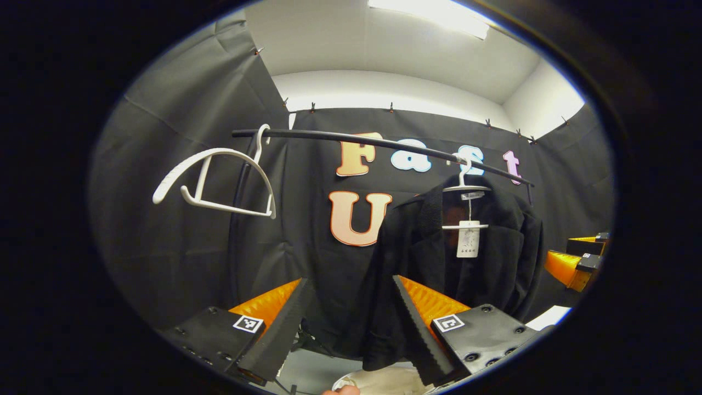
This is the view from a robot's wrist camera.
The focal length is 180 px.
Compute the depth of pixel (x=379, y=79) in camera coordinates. 128.0 cm
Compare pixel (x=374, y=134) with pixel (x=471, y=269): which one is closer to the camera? pixel (x=471, y=269)
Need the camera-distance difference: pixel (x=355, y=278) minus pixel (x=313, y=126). -22.2 cm
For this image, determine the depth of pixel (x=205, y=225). 46.7 cm
